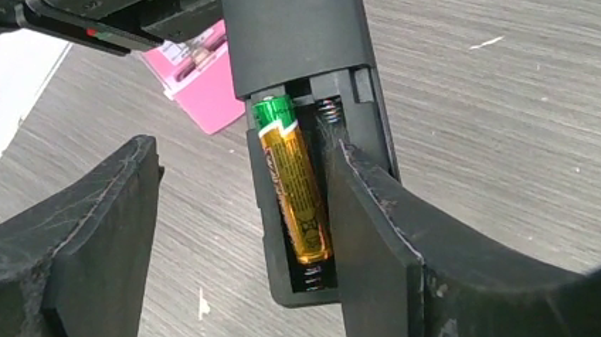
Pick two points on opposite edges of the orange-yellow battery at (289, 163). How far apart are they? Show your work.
Actual span ≈ 4.3 cm
Edges: (270, 98), (318, 262)
Span in pixels = √((318 − 270)² + (262 − 98)²) = 171 px
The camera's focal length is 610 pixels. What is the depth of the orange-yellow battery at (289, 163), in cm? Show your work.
Depth = focal length × actual span / span in pixels = 610 × 4.3 / 171 = 15.3 cm
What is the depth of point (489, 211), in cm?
40.4
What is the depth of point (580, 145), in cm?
39.5
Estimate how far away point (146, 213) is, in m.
0.133
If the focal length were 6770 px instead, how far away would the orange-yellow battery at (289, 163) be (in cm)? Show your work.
Depth = focal length × actual span / span in pixels = 6770 × 4.3 / 171 = 170.2 cm
